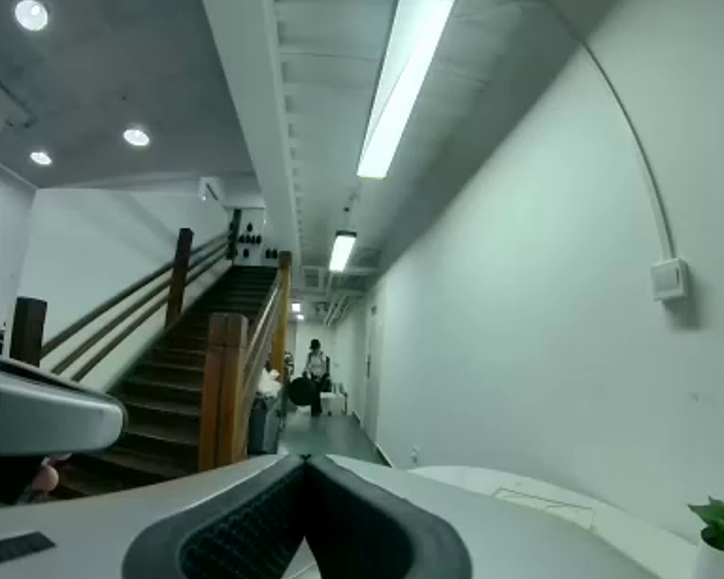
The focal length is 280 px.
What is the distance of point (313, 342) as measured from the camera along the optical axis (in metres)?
4.714

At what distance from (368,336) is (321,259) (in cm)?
133.2

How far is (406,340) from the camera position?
2.655 m

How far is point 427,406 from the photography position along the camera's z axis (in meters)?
2.026

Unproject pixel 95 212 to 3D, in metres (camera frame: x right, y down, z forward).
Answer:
(-2.126, -0.709, 1.700)

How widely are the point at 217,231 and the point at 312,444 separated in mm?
3855

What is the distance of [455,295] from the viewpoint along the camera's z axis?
1811mm

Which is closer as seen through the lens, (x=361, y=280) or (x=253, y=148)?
(x=253, y=148)

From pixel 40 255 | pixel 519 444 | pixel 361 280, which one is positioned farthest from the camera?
pixel 361 280

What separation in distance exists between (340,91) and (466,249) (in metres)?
1.176

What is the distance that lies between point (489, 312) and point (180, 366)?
2.524 meters

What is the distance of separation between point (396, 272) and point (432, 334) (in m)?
1.159

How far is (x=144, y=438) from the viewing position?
1.484 metres

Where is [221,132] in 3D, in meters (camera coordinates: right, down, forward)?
(-2.176, -2.633, 4.057)

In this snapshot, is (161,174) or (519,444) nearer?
(519,444)

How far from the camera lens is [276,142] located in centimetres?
163.2

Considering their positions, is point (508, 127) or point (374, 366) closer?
point (508, 127)

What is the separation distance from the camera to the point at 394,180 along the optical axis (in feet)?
7.962

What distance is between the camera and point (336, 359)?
4758mm

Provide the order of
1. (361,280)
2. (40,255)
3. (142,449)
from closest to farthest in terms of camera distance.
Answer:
(40,255)
(142,449)
(361,280)

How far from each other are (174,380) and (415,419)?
7.115ft

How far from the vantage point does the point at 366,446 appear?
3.299 meters

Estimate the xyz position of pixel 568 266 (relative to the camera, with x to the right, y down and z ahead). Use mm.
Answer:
(736, -92, 953)
